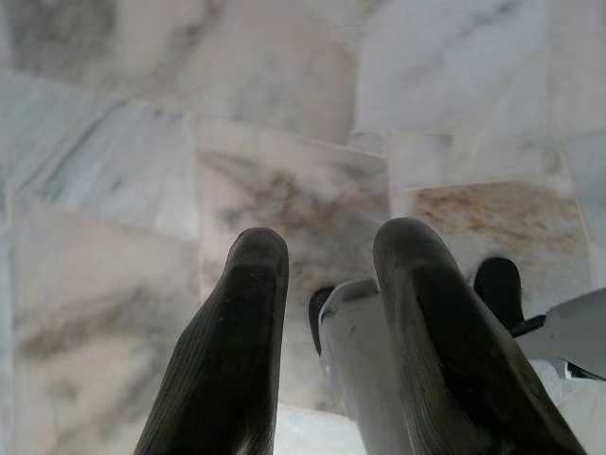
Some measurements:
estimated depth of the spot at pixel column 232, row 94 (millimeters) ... 641
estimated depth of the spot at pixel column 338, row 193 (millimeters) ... 635
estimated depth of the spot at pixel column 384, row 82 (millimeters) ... 644
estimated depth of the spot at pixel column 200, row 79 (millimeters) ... 642
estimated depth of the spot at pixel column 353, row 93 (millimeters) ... 643
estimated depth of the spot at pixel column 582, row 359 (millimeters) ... 371
